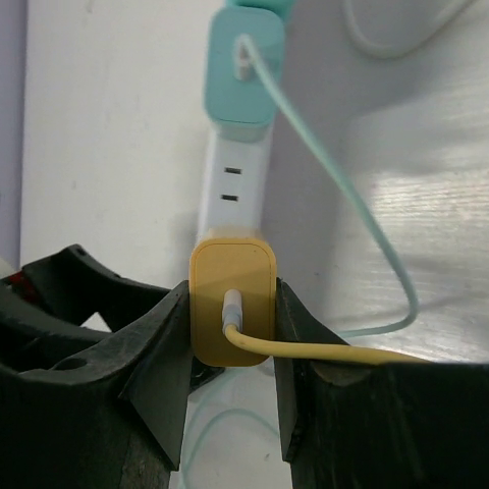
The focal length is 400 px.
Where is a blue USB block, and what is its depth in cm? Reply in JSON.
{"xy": [238, 106], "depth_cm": 13.8}
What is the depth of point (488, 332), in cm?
17.1
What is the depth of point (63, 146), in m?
0.529
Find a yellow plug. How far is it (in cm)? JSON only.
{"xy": [232, 259], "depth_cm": 12.6}
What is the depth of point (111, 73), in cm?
43.2
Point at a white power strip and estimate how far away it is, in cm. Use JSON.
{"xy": [236, 165], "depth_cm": 15.7}
